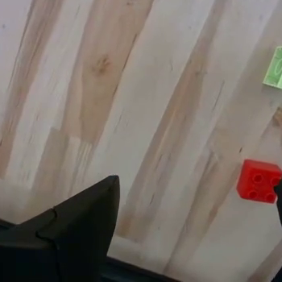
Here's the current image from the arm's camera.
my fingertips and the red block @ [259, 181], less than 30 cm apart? yes
